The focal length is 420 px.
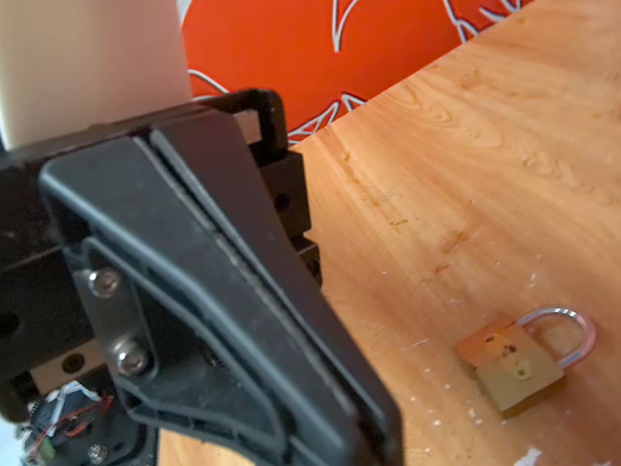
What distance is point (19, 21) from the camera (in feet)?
0.269

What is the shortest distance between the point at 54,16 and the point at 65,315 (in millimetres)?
63

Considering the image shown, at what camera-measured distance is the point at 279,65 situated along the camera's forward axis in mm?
611

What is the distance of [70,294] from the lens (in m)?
0.096

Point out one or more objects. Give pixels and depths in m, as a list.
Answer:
- padlock (513,366): 0.244 m

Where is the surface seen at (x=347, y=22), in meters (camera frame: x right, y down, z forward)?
(0.051, -0.286, 0.606)

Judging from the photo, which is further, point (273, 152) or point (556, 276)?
point (556, 276)

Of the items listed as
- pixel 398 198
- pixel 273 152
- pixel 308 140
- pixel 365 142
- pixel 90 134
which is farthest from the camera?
pixel 308 140

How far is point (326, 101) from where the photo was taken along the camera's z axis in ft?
2.147

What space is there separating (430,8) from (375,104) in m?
0.169

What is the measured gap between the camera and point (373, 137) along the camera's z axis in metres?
0.533

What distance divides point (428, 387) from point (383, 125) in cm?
35.5

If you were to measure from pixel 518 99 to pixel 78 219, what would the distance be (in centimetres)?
47.9

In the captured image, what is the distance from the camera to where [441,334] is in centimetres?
29.6

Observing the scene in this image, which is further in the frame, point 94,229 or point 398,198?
point 398,198

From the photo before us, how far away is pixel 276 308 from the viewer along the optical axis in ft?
0.215

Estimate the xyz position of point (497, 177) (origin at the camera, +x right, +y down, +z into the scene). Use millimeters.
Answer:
(167, -47, 385)

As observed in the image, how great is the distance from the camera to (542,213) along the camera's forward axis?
0.335 meters
